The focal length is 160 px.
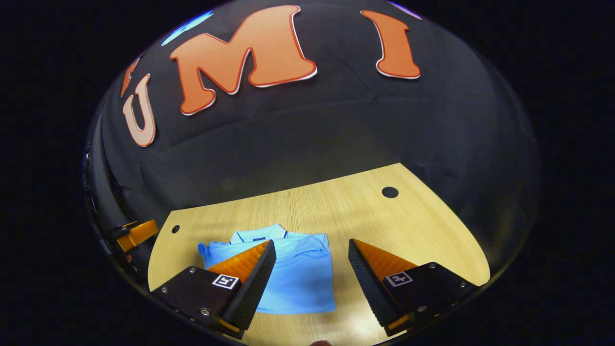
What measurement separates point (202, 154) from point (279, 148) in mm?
242

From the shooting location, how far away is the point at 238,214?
0.46 meters

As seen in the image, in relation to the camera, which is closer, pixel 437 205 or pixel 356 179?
pixel 437 205

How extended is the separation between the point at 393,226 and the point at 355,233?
0.319ft

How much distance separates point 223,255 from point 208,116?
1.353ft

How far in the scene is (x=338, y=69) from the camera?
0.905 ft

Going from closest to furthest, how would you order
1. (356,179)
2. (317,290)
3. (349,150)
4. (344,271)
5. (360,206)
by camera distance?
(317,290)
(344,271)
(360,206)
(349,150)
(356,179)

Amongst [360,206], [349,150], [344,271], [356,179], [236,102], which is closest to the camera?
[344,271]

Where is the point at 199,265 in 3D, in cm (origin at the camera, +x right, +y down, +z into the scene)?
(-31.6, 29.0, 28.5)

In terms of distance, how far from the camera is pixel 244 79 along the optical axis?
26.6 cm

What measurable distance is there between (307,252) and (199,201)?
491 millimetres

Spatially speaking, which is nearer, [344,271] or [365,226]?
[344,271]

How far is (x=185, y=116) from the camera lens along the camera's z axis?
0.948ft

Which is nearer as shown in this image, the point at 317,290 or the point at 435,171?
the point at 317,290

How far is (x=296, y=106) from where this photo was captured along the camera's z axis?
33.9 centimetres

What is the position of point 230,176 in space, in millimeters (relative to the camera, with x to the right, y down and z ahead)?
(-251, -3, 453)

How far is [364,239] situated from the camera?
31.1 cm

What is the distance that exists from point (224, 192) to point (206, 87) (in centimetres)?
40.2

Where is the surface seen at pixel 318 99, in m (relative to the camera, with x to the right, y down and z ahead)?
(0.024, -0.213, 0.331)

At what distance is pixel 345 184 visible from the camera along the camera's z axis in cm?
49.6

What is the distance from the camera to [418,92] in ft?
1.02

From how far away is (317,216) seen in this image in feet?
1.33

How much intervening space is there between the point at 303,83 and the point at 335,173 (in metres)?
0.34
